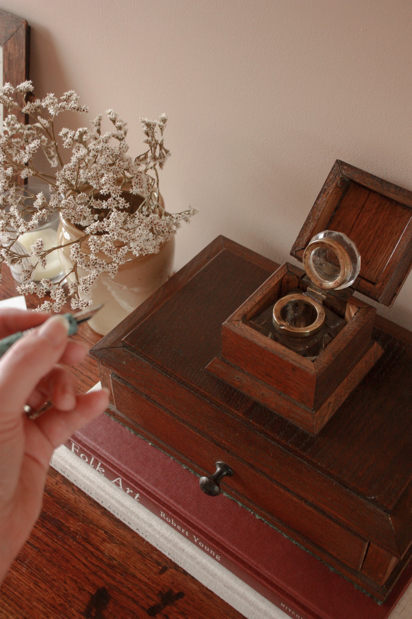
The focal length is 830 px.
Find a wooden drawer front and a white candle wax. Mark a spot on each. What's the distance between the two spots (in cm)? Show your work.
Wooden drawer front: at (240, 478), depth ≈ 62.9 cm
White candle wax: at (47, 245), depth ≈ 81.1 cm
Difference across the image ≈ 26.2 cm
Depth difference = 81.1 − 62.9 = 18.2 cm
Total distance = √(difference across the image² + depth difference²) = √(26.2² + 18.2²) = 31.9 cm
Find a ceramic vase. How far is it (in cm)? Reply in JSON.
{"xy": [124, 281], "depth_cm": 70.8}
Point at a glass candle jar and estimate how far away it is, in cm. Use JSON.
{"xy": [33, 237], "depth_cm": 79.9}
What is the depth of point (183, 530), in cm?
65.8
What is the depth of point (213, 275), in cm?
71.6
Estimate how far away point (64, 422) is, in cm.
54.5
